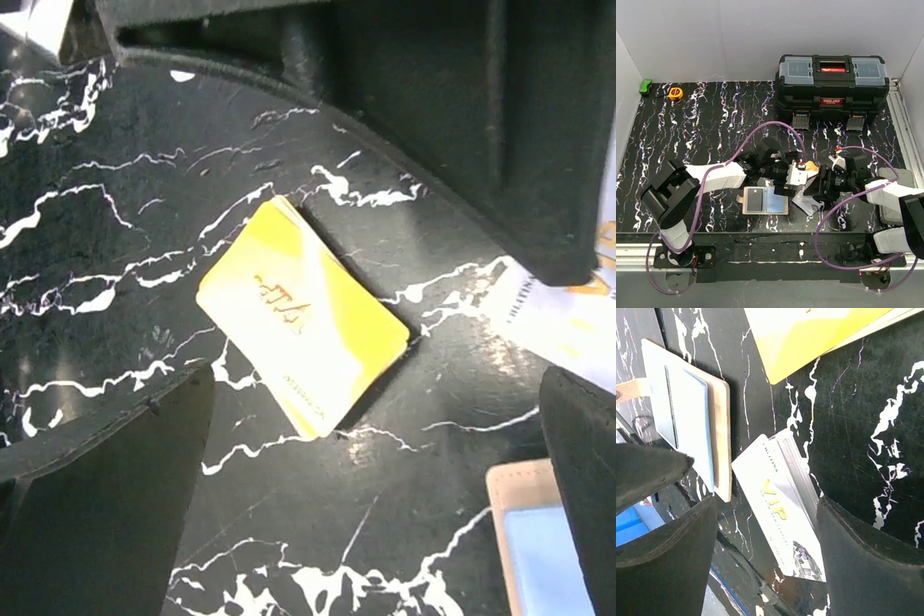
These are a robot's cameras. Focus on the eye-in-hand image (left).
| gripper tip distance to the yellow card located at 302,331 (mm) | 76 |
